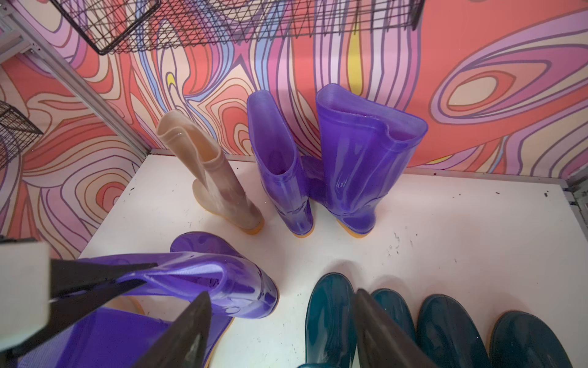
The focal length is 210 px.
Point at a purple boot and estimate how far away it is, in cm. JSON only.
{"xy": [284, 182], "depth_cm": 25.0}
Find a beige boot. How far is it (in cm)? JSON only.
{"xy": [219, 193], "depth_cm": 36.0}
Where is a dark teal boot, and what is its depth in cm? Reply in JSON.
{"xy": [525, 345], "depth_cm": 28.5}
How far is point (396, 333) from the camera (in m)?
0.07
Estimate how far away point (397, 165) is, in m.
0.26
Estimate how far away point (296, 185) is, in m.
0.28
